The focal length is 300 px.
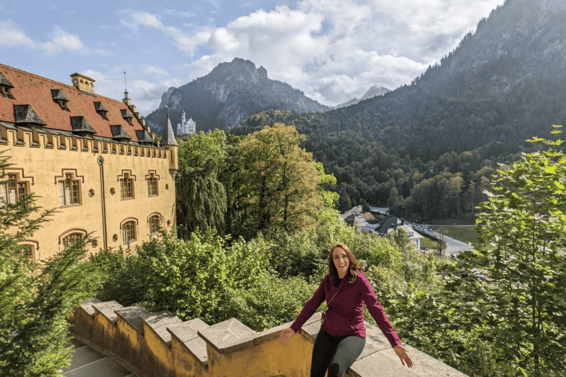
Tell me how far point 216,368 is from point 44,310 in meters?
2.65

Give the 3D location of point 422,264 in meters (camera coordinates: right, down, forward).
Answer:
(9.25, 5.04, 19.61)

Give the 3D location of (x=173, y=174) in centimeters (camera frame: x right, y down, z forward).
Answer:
(-807, -100, 2189)

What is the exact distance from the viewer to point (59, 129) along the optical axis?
1486cm

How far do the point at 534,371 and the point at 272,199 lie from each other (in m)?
19.8

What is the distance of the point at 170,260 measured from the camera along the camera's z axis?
7.65 meters

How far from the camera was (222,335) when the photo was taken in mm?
4387

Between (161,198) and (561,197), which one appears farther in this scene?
(161,198)

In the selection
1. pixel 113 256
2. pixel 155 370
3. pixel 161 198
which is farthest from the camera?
pixel 161 198

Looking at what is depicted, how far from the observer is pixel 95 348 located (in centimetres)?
775

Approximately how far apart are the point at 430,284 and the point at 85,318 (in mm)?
11157

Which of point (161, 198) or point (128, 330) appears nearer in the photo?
point (128, 330)

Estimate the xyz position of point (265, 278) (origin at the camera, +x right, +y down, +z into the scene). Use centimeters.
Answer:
(-50, 258, 845)

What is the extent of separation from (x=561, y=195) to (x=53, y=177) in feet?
54.8

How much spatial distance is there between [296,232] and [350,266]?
709 inches

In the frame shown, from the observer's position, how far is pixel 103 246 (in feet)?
52.1

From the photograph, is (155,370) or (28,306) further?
(155,370)

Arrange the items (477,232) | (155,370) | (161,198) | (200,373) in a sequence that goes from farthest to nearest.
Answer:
(161,198) → (155,370) → (200,373) → (477,232)

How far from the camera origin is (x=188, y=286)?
7.19m

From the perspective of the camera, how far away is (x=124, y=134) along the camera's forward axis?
18.4 metres

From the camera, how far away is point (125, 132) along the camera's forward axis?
18.6 metres

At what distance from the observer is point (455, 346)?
11.4 feet

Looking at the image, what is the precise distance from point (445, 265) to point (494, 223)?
85cm
